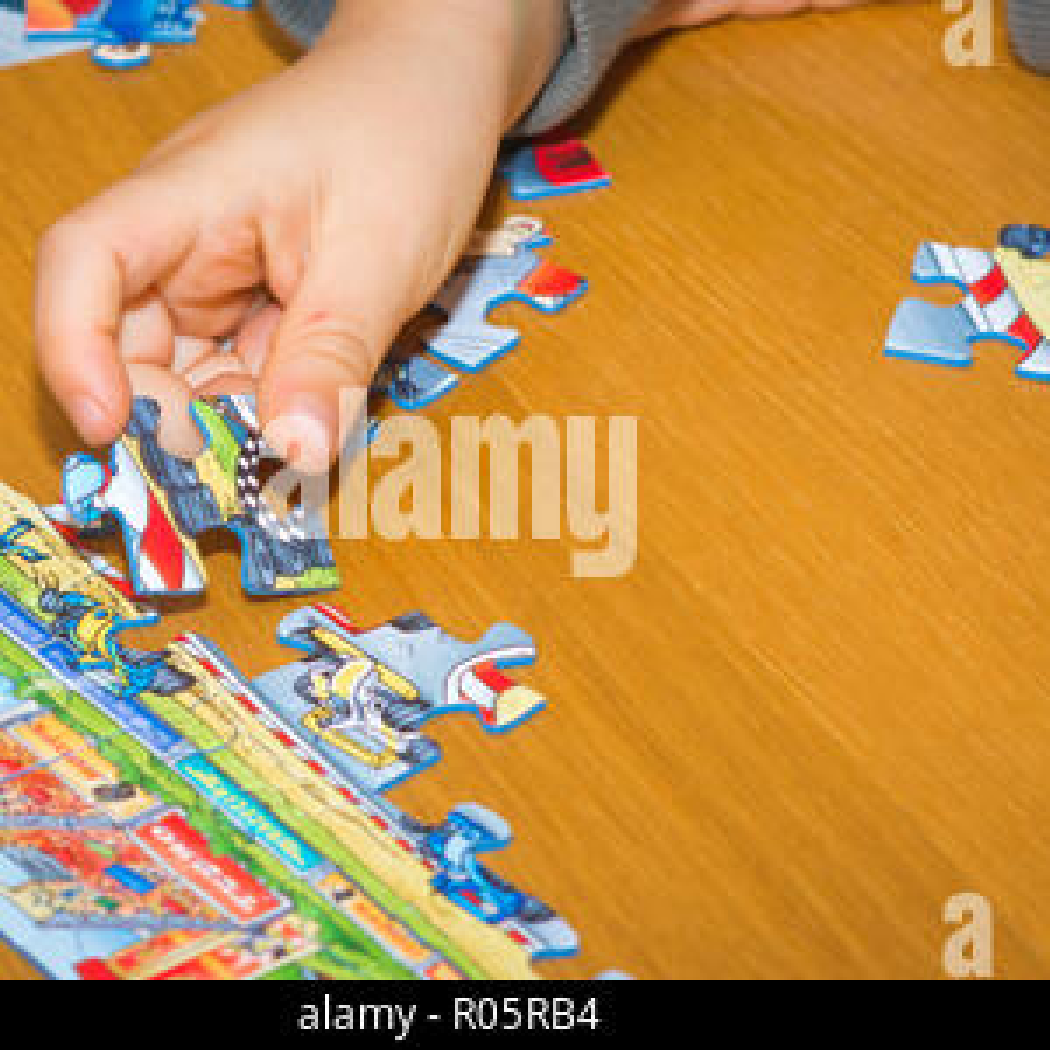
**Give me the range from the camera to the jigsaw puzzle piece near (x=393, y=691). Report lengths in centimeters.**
47.3 cm

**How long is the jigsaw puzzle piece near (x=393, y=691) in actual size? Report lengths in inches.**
1.7 in

